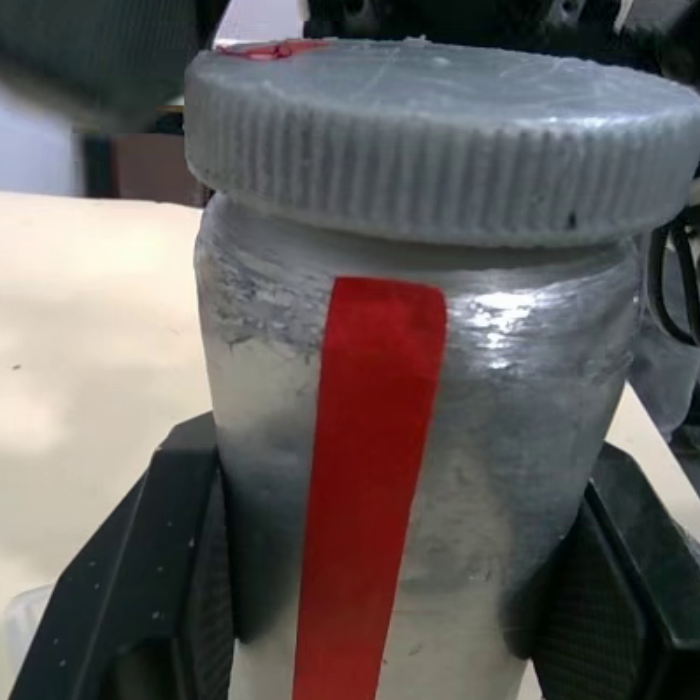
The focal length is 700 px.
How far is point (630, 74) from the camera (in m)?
0.069
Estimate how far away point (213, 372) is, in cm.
6.9
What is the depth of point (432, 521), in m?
0.063
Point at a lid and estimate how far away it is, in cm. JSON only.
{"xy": [423, 141], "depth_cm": 5.2}
